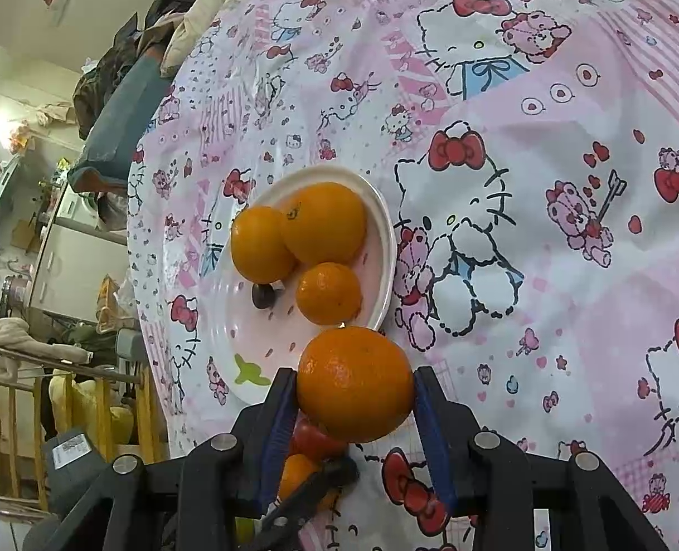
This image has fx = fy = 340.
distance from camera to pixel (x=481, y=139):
0.187m
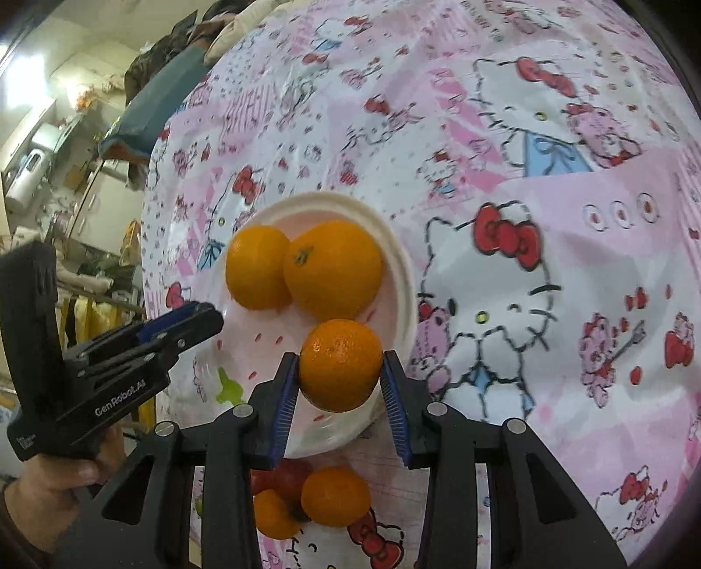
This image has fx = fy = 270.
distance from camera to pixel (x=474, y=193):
0.143m
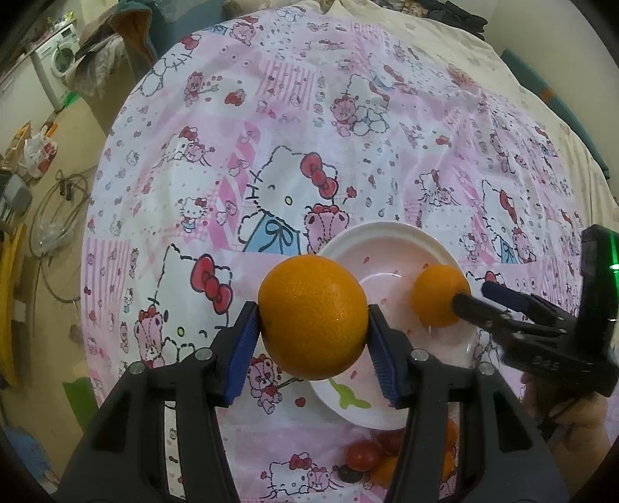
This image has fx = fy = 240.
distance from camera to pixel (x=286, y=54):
0.309m
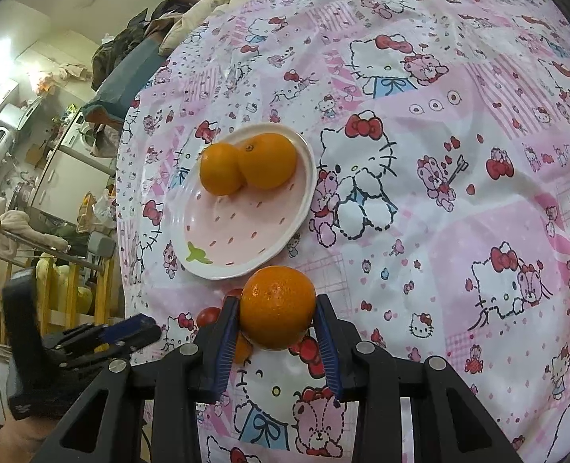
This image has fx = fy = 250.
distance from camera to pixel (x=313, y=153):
0.233m
